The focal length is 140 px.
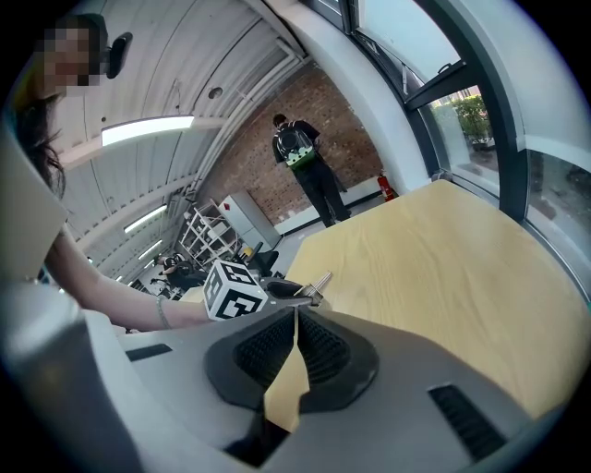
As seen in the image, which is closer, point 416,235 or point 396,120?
point 416,235

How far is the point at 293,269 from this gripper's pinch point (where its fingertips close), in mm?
399

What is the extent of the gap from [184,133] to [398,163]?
3.21 meters

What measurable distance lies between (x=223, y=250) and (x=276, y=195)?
7.754 feet

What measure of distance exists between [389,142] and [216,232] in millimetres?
3985

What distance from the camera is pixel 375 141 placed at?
4.986 ft

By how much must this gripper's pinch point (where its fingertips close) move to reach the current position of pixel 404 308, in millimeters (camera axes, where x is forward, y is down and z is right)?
(66, 60, 177)

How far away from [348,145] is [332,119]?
49.4 centimetres

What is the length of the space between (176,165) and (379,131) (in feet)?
12.24

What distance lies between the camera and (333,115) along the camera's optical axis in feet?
5.83

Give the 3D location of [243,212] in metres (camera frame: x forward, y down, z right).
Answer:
(2.749, -0.480, -1.098)

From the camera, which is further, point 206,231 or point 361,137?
point 206,231

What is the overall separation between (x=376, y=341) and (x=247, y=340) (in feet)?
0.27

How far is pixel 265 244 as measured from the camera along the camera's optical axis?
304.1cm

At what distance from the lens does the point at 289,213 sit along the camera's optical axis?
9.960ft

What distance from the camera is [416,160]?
92.2 centimetres

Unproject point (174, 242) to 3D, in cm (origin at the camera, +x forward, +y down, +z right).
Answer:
(476.5, 26.3, -510.0)

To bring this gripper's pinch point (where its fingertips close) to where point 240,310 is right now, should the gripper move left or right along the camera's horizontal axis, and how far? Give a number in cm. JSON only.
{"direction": "left", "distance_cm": 7.0}

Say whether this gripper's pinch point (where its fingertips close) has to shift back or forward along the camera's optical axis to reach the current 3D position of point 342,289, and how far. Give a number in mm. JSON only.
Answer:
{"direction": "forward", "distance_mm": 185}

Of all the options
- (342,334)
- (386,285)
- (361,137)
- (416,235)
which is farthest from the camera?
(361,137)

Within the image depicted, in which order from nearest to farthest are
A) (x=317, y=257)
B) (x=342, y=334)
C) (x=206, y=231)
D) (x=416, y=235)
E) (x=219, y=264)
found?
(x=342, y=334)
(x=219, y=264)
(x=416, y=235)
(x=317, y=257)
(x=206, y=231)

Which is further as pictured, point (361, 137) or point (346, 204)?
point (346, 204)

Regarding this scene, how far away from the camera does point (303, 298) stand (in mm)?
264

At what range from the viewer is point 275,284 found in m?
0.28

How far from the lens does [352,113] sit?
5.463 ft

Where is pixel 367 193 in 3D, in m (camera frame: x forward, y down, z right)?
(2.275, -0.762, 1.272)

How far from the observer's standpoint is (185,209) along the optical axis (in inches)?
152.08
